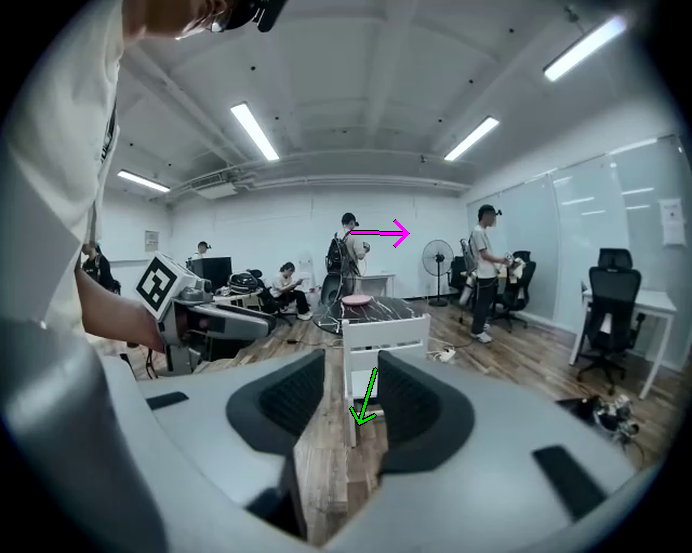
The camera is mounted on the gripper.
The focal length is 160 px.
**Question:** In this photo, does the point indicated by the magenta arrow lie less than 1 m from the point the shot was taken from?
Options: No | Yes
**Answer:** No

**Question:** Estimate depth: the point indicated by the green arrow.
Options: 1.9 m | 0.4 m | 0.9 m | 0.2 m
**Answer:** 0.9 m

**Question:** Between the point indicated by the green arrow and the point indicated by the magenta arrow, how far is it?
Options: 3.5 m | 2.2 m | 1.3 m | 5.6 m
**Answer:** 3.5 m

